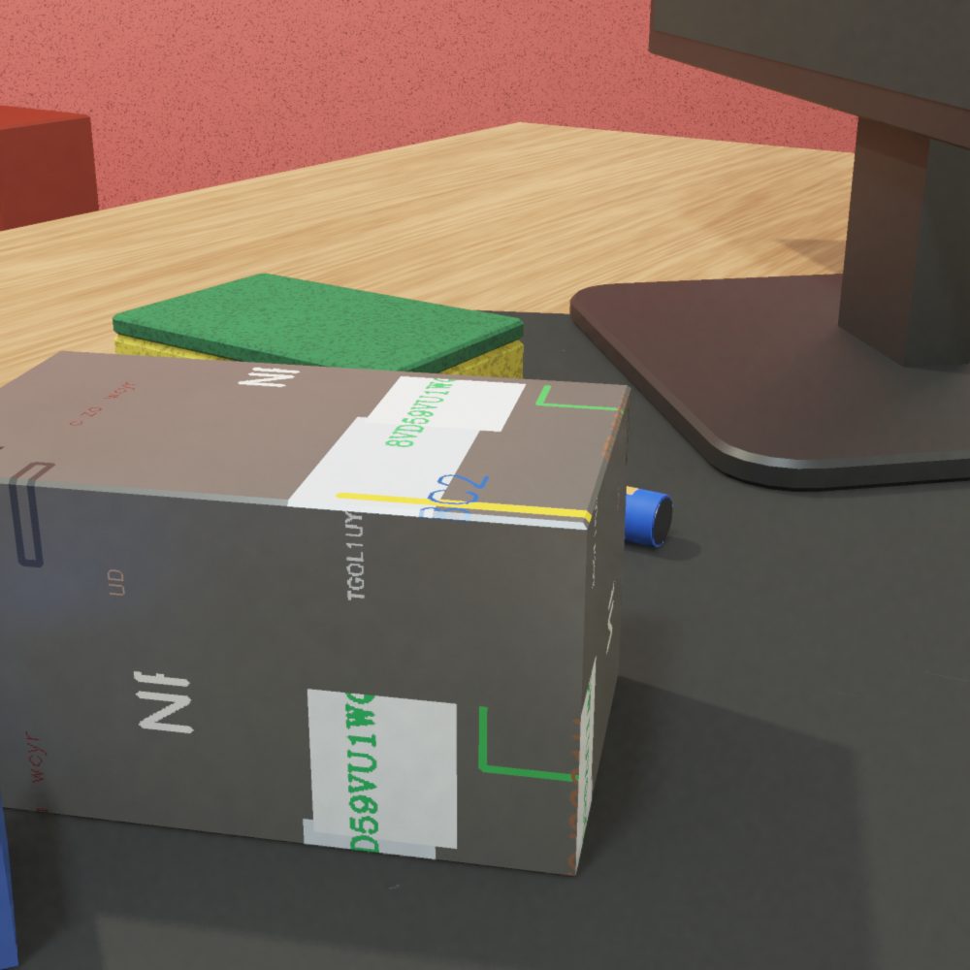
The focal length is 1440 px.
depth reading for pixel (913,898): 25 centimeters
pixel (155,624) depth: 25 centimeters
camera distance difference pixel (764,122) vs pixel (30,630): 285 centimeters
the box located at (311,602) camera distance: 24 centimeters
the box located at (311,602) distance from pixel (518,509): 4 centimeters
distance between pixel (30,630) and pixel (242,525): 5 centimeters
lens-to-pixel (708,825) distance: 27 centimeters
